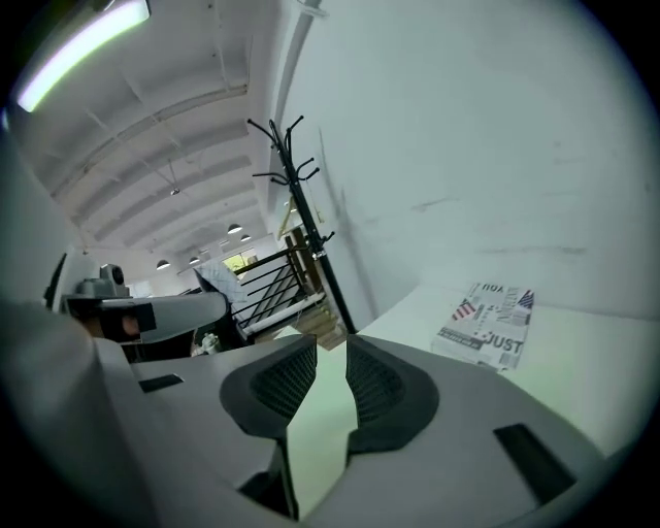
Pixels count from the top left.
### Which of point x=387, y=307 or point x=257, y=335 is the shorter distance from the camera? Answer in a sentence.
The nearer to the camera, of point x=387, y=307 and point x=257, y=335, is point x=387, y=307.

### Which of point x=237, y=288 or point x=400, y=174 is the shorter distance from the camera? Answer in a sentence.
The nearer to the camera, of point x=237, y=288 and point x=400, y=174, is point x=400, y=174.

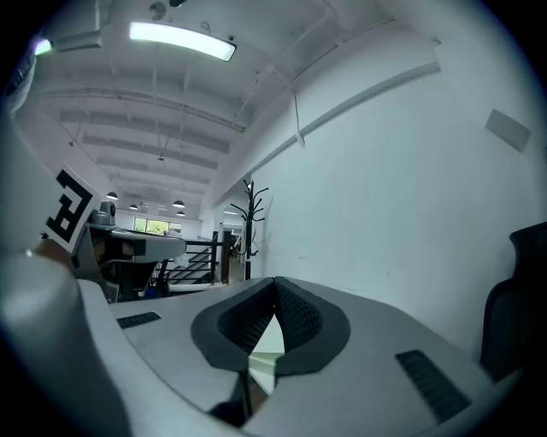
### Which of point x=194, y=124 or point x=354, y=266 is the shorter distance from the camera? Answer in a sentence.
The nearer to the camera, of point x=194, y=124 and point x=354, y=266, is point x=354, y=266.

